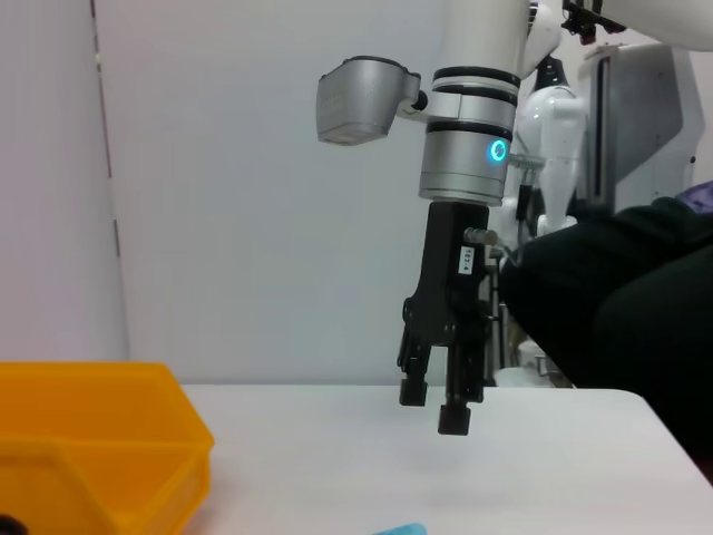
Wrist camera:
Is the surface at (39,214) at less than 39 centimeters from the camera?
Nope.
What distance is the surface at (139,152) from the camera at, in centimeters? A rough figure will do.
80 centimeters.
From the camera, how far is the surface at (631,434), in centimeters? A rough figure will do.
64 centimeters.
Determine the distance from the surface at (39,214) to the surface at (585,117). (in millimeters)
1501 millimeters.
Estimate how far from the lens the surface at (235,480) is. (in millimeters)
575 millimeters.
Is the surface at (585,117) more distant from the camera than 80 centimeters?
Yep.
